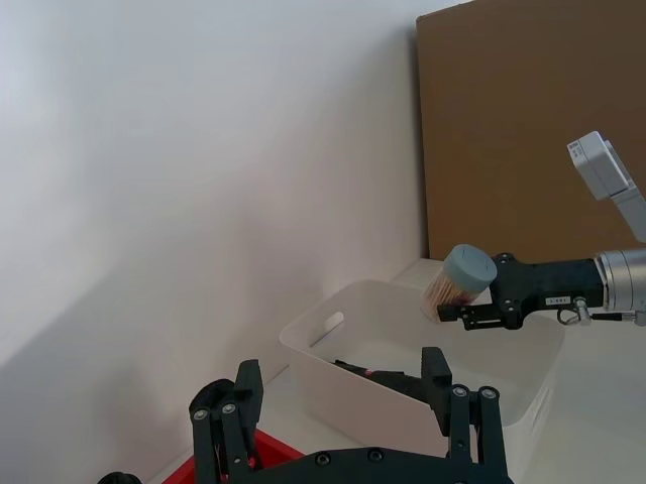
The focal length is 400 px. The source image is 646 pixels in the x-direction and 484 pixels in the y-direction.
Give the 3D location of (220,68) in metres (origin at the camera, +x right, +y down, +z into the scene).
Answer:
(-0.129, -0.208, 0.490)

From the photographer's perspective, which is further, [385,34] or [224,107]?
[385,34]

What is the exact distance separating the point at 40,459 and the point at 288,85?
1.720ft

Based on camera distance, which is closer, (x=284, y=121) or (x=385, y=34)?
(x=284, y=121)

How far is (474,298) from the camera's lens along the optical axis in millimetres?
400

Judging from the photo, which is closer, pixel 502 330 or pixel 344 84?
pixel 502 330

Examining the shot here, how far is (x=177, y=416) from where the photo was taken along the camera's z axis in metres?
0.490

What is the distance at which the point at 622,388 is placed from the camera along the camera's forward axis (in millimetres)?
505

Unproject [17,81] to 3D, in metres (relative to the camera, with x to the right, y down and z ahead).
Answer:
(-0.266, -0.134, 0.342)

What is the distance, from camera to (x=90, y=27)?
0.379 m

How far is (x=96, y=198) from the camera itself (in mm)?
399

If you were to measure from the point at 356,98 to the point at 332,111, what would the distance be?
7.1 centimetres

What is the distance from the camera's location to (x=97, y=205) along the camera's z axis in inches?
15.77

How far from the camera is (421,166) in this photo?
89.2 centimetres

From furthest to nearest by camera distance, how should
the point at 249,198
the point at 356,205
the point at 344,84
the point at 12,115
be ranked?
the point at 356,205 → the point at 344,84 → the point at 249,198 → the point at 12,115

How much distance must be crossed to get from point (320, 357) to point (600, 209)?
52.4 cm

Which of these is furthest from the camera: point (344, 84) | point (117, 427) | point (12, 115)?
point (344, 84)

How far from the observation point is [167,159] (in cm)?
45.1

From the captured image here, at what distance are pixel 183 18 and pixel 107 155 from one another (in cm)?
18.0

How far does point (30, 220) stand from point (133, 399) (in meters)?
0.224

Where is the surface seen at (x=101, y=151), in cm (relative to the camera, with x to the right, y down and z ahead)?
(-22.5, -8.5, 39.8)

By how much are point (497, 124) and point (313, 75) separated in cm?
35.5

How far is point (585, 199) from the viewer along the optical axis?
670 millimetres
